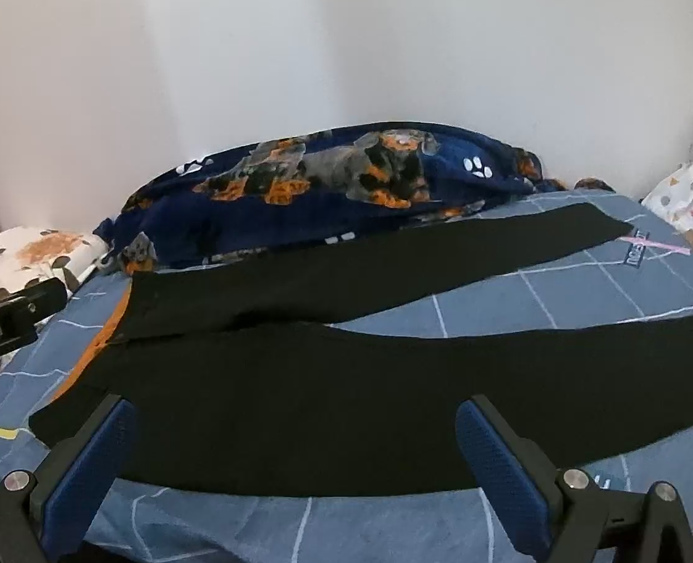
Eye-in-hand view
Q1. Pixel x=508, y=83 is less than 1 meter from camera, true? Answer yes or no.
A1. yes

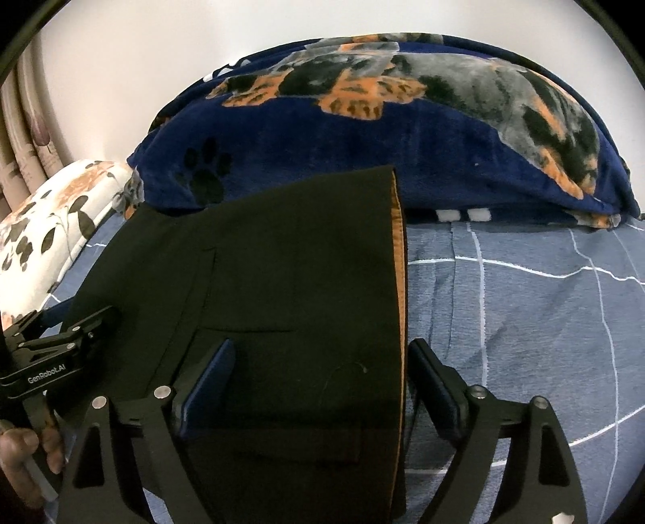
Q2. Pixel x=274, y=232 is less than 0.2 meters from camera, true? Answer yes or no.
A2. yes

